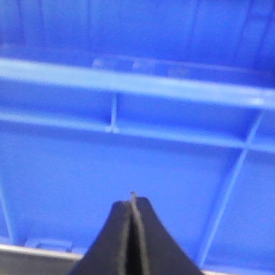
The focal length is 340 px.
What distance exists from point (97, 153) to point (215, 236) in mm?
101

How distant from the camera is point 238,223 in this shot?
22.3cm

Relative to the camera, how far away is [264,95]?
0.504 feet

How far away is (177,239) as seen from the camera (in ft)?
0.78

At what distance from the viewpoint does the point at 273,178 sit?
194mm

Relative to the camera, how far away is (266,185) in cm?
19.9

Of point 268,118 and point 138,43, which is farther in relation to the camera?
point 138,43

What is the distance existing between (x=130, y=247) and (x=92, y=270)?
0.02 m

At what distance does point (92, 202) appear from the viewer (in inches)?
8.73

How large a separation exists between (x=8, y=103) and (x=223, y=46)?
0.35 meters

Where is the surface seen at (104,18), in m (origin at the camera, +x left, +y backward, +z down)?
(0.043, -0.454, -0.157)

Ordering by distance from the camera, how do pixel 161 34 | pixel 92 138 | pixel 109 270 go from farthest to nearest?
pixel 161 34, pixel 92 138, pixel 109 270

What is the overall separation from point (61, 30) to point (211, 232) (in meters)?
0.35

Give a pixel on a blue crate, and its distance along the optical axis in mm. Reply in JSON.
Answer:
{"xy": [113, 152], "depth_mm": 192}

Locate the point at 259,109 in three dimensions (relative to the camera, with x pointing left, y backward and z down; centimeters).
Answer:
(-5.5, -15.8, -1.3)

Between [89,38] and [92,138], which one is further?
[89,38]

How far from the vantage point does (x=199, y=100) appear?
15.5 cm

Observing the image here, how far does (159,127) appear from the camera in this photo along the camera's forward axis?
17.5cm
